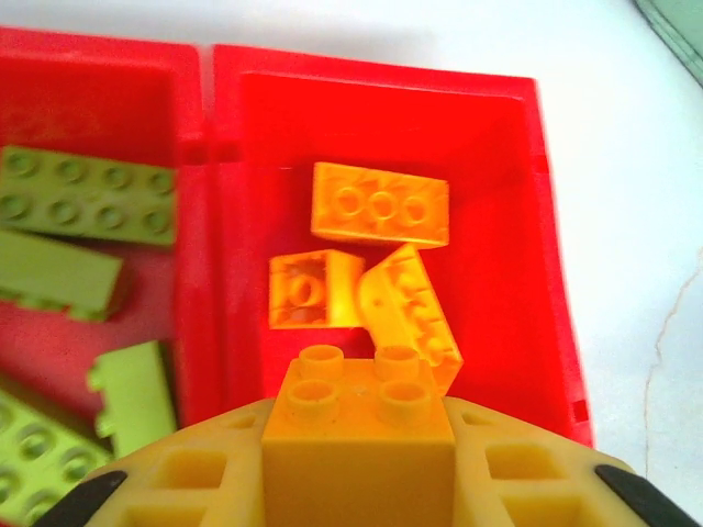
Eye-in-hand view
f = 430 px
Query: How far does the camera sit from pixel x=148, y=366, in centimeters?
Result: 15.2 centimeters
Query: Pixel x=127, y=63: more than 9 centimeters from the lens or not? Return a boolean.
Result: true
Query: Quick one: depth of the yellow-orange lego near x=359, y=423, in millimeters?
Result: 72 millimeters
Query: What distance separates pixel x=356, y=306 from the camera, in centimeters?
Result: 18.4 centimeters
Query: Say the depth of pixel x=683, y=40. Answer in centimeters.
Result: 29.0 centimeters
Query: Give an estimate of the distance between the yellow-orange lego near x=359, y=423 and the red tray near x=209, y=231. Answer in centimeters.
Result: 7.3 centimeters
